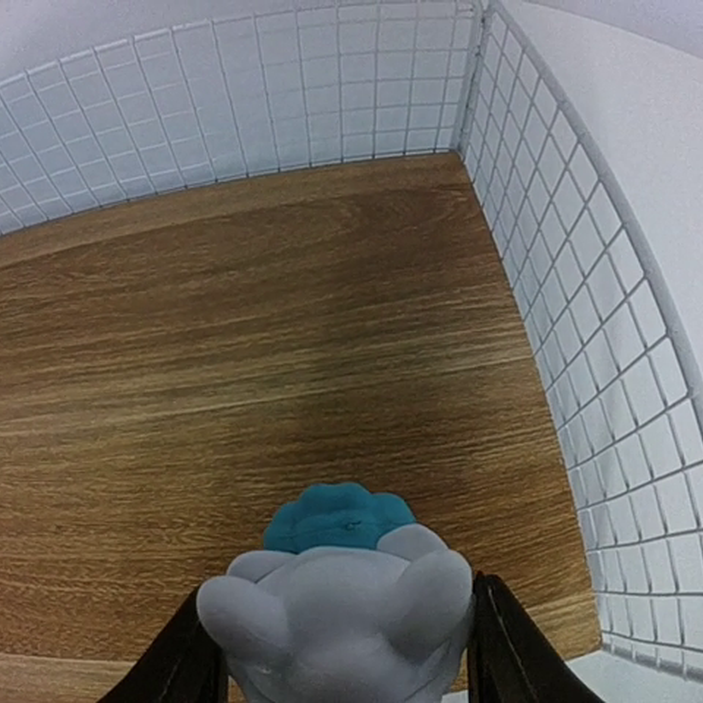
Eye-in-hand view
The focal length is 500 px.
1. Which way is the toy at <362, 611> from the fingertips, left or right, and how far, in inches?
0.1 inches right
